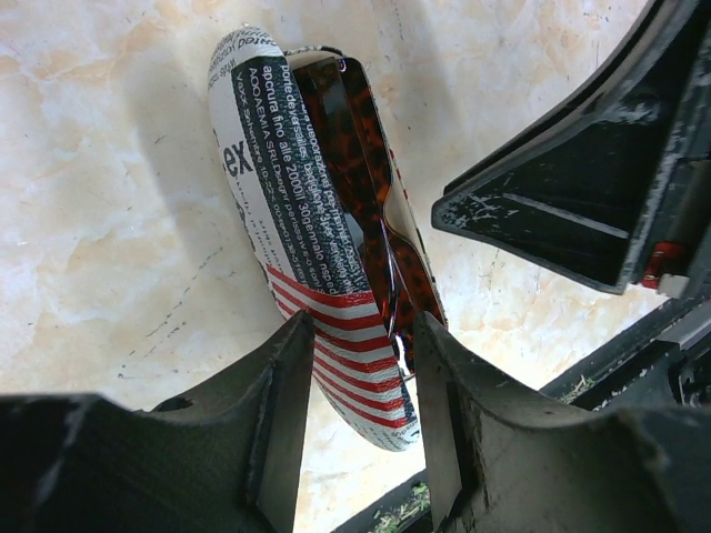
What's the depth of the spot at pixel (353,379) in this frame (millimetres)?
Roughly 145 mm from the viewpoint.
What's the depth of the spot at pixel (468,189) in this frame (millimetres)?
Roughly 173 mm from the viewpoint.
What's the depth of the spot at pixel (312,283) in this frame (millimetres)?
Roughly 135 mm from the viewpoint.
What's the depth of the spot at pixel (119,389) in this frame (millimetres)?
Roughly 179 mm from the viewpoint.
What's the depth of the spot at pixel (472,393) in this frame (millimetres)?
Roughly 80 mm from the viewpoint.
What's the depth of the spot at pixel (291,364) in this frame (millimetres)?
Roughly 109 mm from the viewpoint.
